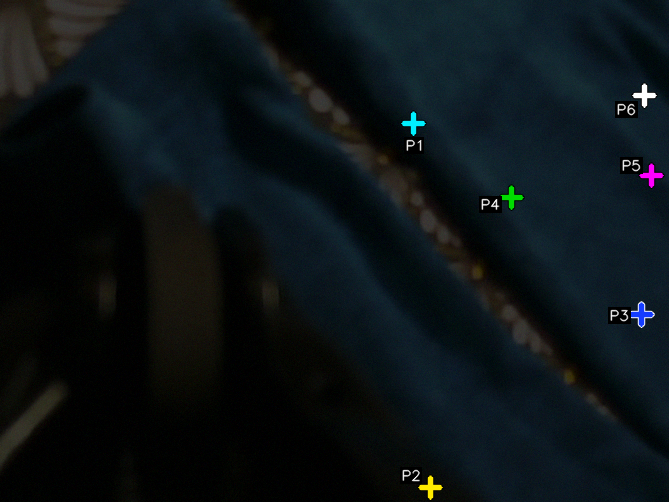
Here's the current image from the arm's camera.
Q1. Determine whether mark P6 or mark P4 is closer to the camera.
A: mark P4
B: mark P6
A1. A

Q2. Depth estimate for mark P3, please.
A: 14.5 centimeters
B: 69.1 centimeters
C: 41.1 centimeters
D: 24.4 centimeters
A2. D

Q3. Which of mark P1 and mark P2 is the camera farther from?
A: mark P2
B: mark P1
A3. B

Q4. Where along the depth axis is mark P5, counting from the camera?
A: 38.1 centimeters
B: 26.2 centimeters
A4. B

